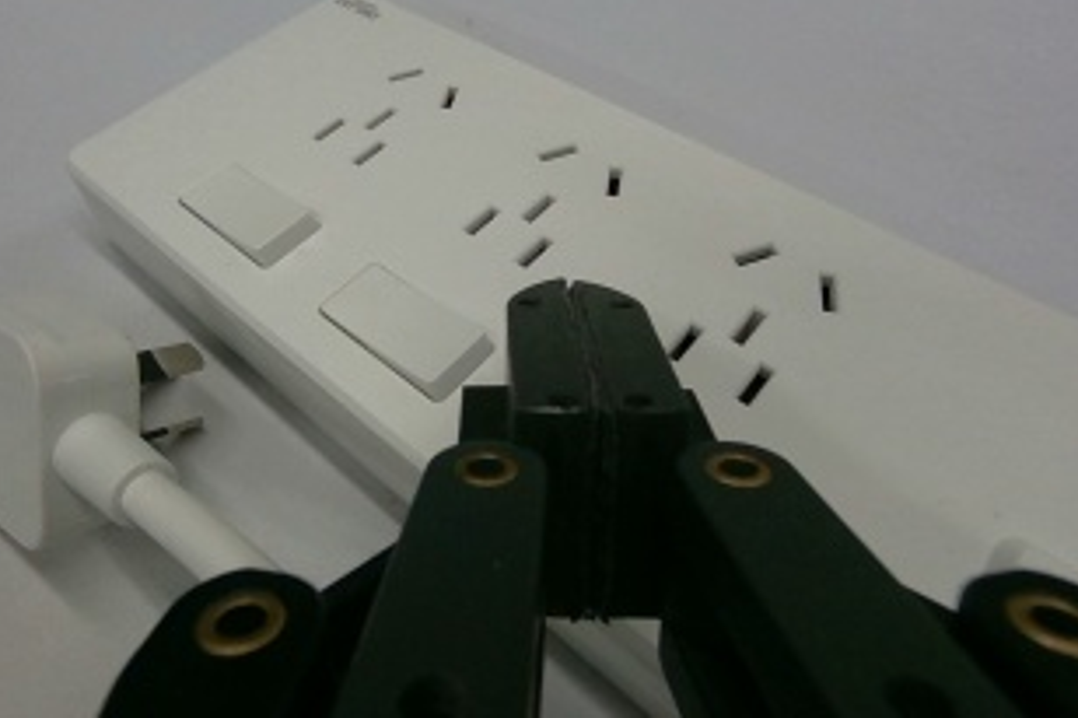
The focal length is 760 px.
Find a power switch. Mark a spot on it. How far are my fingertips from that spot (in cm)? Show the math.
Where the fingertips would meet: at (563, 341), depth ≈ 11.2 cm
Power switch: at (418, 337), depth ≈ 12.4 cm
Forward = object depth - fingertip depth = 12.4 - 11.2 = 1.2 cm
Right of the fingertips ≈ -2.3 cm
Down from the fingertips ≈ 0.0 cm
Straight-line distance = sqrt(forward^2 + right^2 + down^2) = sqrt(1.2^2 + (-2.3)^2 + 0.0^2) = 2.6 cm
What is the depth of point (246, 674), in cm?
5.2
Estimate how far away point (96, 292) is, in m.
0.169
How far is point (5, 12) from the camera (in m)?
0.249
